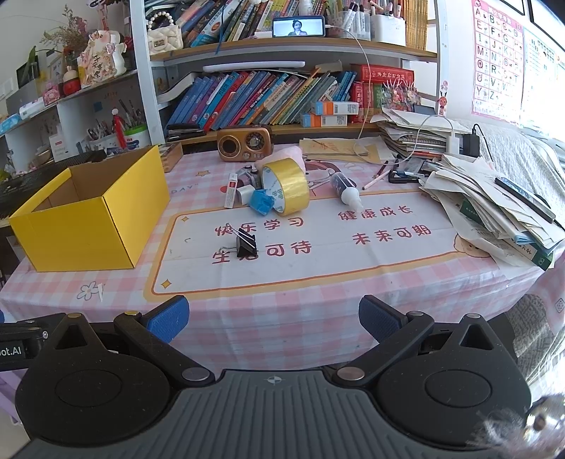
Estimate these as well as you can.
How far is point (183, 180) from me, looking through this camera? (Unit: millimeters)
Approx. 585 mm
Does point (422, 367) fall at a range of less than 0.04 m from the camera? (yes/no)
No
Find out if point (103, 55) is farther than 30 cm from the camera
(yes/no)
Yes
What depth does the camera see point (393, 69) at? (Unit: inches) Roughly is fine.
Approx. 28 in
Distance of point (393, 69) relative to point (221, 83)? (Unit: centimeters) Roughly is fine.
Approx. 59 cm
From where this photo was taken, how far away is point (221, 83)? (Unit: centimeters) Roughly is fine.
Approx. 73 cm
